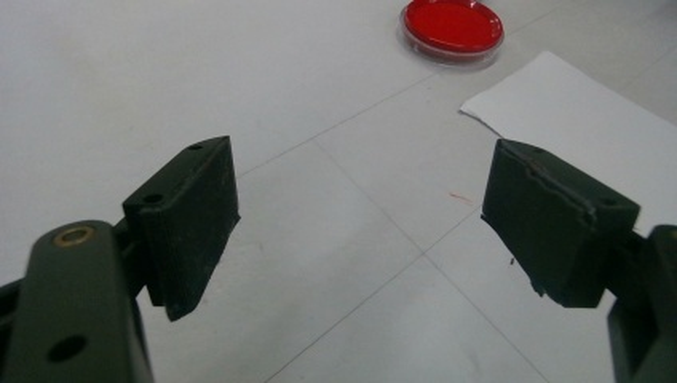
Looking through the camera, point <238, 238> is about 16.2cm away.
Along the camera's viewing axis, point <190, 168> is 8.6cm out.
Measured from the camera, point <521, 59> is 26.4cm away.
